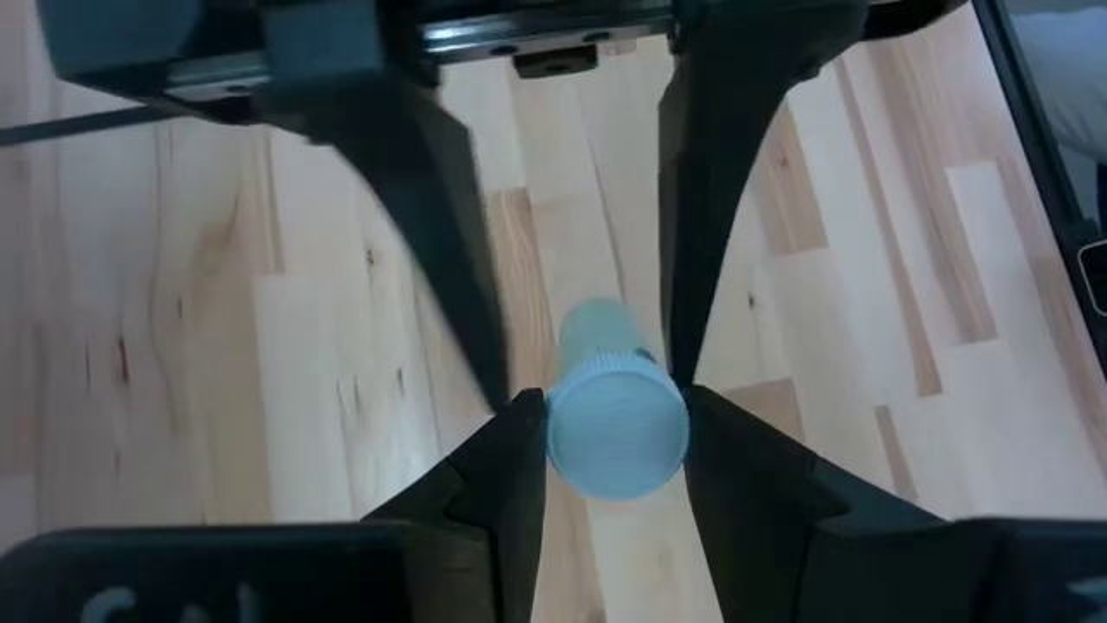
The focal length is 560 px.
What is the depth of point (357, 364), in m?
0.33
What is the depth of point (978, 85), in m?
0.37
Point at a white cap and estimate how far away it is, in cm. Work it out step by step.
Pixel: (616, 407)
Edge pixels: (619, 353), (619, 499)
Size in the image = 499 - 353 = 146 px
True size ≈ 2.7 cm
Depth = focal length · true size / size in the image = 560 · 2.7 / 146 = 10.4 cm
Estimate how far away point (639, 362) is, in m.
0.10
